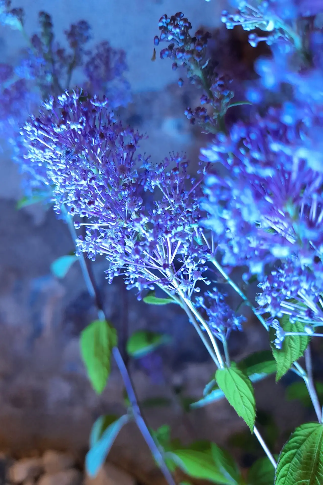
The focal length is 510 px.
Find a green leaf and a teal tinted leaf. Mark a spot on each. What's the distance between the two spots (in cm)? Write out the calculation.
Green leaf: pixel (98, 352), depth ≈ 32.3 cm
Teal tinted leaf: pixel (219, 392), depth ≈ 26.0 cm
Difference across the image ≈ 7.0 cm
Depth difference = 32.3 - 26.0 = 6.3 cm
Straight-line distance = √(difference across the image² + depth difference²) = √(7.0² + 6.3²) = 9.4 cm
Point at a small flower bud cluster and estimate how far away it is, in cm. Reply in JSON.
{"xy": [195, 69], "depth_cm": 22.7}
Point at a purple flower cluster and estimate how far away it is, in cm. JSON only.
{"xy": [125, 200], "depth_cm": 21.9}
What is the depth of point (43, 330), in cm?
40.1
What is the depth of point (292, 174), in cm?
17.7
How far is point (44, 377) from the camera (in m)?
0.406
